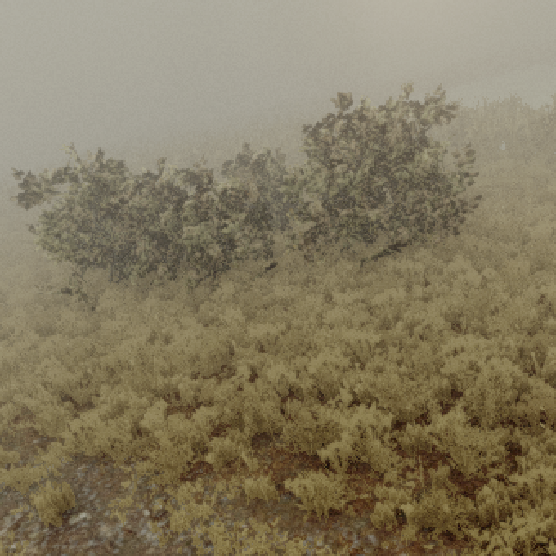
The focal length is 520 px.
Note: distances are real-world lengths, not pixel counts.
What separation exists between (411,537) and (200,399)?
3.84 meters

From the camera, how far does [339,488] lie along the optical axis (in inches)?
211

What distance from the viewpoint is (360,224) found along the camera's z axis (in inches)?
451

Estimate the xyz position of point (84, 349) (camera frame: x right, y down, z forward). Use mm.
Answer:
(-3740, 1414, 9927)

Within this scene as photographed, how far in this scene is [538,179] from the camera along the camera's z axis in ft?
48.1

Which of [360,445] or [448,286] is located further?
[448,286]

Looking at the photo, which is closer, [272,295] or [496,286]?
[496,286]

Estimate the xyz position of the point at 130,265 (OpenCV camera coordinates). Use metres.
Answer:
(-3.64, -0.22, 12.94)

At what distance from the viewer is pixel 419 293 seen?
994cm

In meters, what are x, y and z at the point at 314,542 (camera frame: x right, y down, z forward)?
(0.38, 2.77, 5.14)

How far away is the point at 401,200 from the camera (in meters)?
11.9

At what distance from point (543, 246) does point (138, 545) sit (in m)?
8.75

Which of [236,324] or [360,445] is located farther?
[236,324]

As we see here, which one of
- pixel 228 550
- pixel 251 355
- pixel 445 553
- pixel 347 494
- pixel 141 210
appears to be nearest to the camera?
pixel 445 553

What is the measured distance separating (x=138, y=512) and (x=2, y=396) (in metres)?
4.91

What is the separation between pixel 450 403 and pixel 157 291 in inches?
309

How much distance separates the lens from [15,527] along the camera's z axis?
20.7ft

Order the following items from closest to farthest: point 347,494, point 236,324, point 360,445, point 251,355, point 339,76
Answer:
point 347,494 → point 360,445 → point 251,355 → point 236,324 → point 339,76

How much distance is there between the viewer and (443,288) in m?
9.94

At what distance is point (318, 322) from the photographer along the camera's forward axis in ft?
31.8
